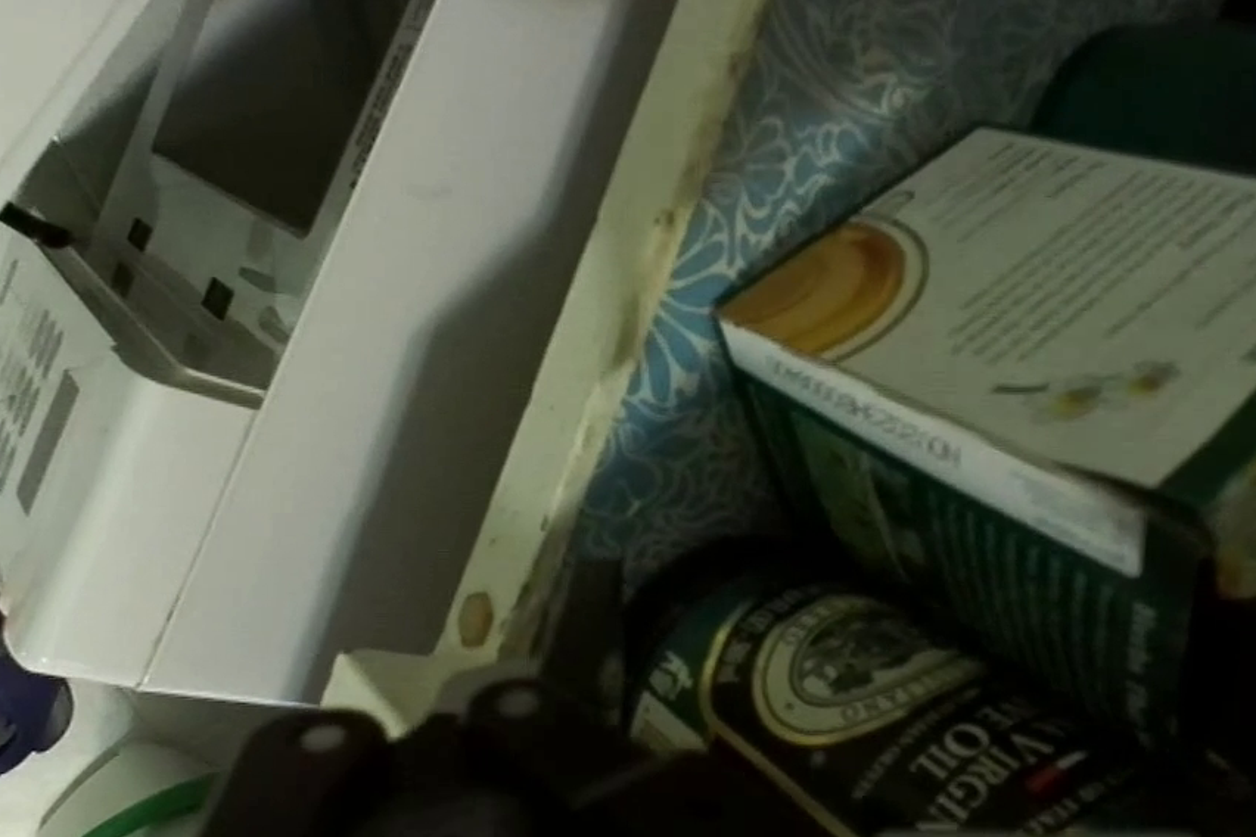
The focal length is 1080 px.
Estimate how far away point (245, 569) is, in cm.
27.8
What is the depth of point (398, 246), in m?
0.27
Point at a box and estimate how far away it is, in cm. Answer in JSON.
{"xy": [1100, 361], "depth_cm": 16.0}
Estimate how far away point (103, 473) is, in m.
0.26
